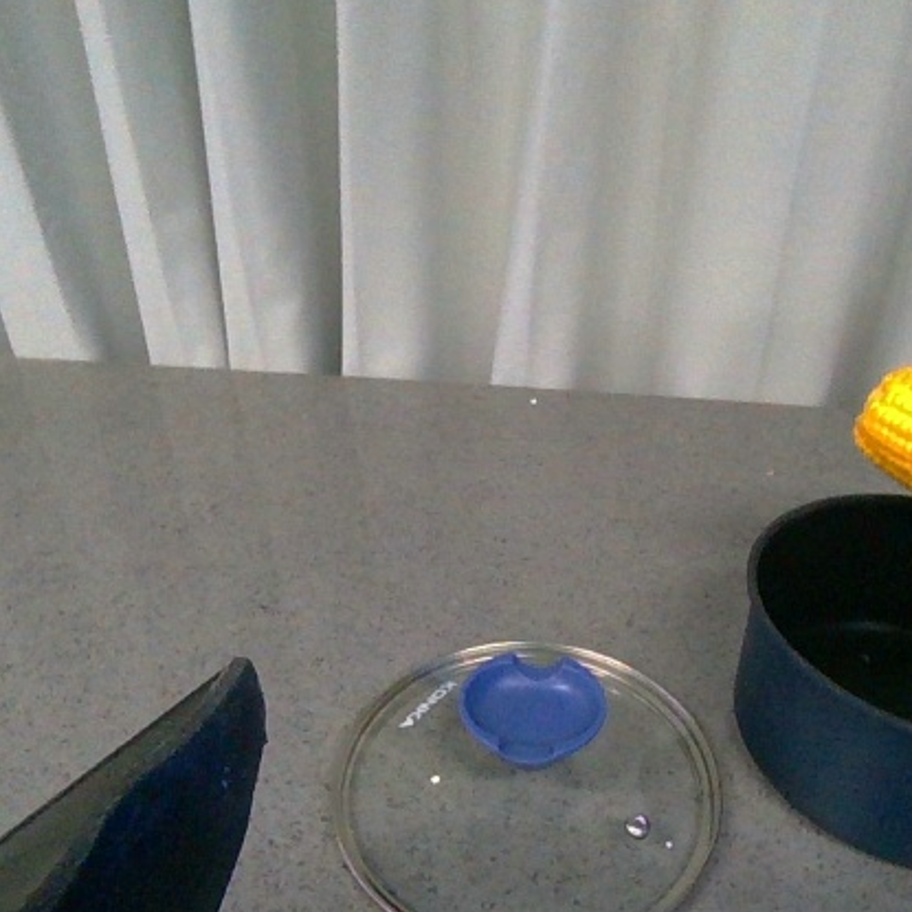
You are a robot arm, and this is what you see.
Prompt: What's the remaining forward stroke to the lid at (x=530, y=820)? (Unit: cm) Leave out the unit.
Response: 18.1

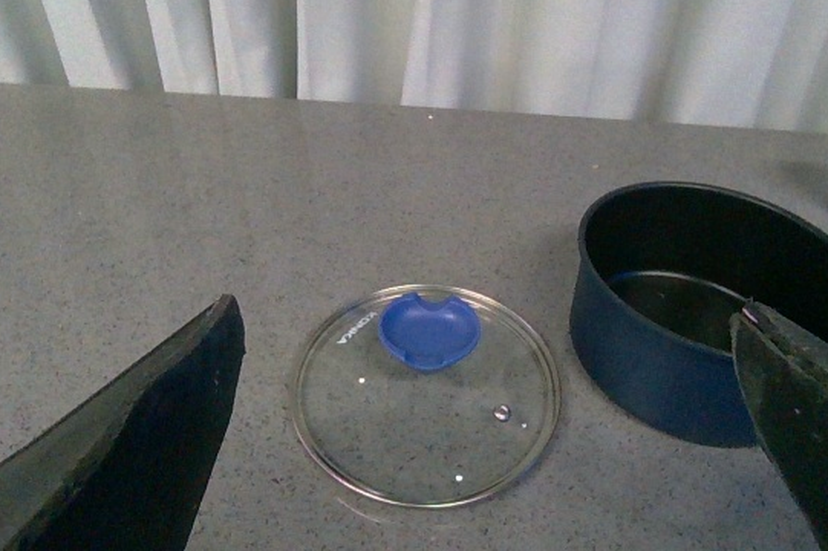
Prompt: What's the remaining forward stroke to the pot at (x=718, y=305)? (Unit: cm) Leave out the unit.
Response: 27.4

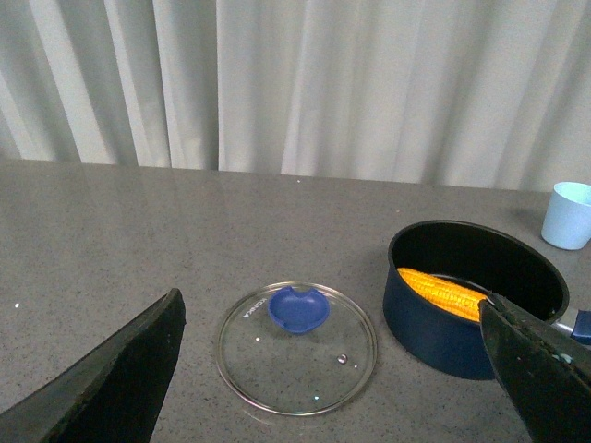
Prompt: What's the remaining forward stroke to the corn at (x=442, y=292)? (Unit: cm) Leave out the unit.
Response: 21.0

